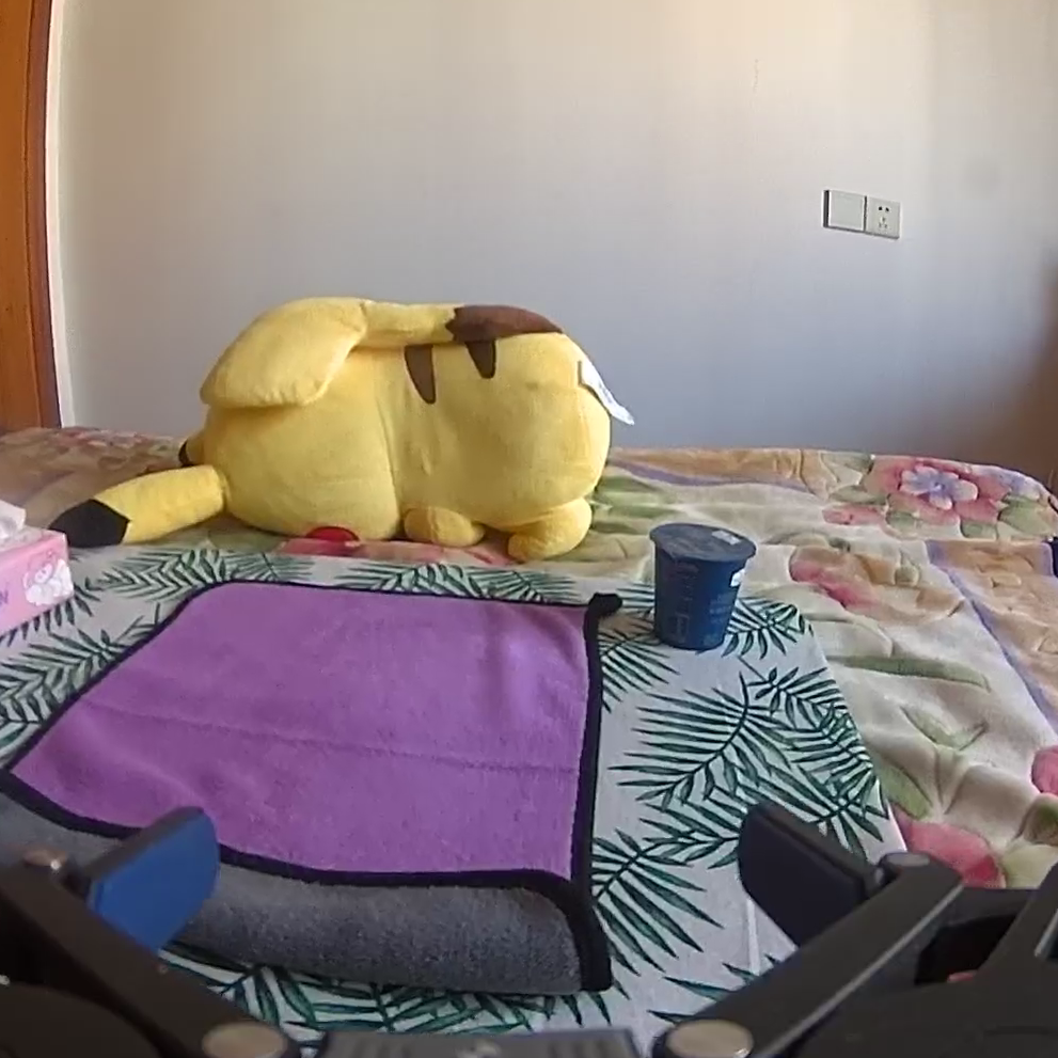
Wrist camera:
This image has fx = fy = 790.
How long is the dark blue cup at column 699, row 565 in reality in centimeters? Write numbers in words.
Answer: Eight centimetres
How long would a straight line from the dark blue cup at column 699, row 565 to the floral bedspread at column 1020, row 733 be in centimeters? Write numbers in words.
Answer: Twenty-five centimetres
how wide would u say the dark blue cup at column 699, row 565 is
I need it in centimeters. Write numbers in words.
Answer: Five centimetres
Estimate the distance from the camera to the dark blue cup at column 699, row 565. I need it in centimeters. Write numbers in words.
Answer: Forty-seven centimetres
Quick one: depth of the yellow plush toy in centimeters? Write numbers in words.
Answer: Sixty-eight centimetres
